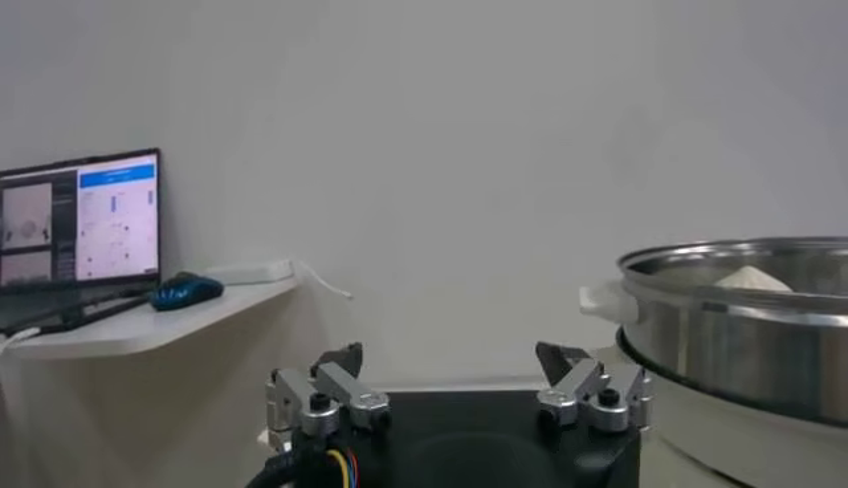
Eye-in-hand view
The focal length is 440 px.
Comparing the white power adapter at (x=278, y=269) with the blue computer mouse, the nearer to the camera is the blue computer mouse.
